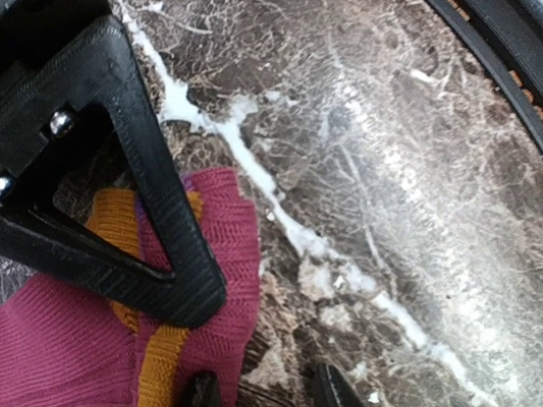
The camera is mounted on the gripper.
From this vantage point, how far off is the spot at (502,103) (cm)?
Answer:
The depth at the spot at (502,103) is 11.0cm.
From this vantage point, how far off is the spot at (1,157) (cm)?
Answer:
The depth at the spot at (1,157) is 6.0cm.
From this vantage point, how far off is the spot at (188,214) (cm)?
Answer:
The depth at the spot at (188,214) is 8.5cm.
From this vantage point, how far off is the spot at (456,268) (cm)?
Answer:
The depth at the spot at (456,268) is 10.4cm.
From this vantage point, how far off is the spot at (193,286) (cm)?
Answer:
The depth at the spot at (193,286) is 8.9cm.
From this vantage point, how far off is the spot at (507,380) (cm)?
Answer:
The depth at the spot at (507,380) is 9.3cm.
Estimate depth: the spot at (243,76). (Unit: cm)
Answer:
As far as I can tell, the spot at (243,76) is 12.7cm from the camera.
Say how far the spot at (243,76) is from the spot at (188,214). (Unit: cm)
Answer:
The actual distance between the spot at (243,76) and the spot at (188,214) is close to 6.6cm.
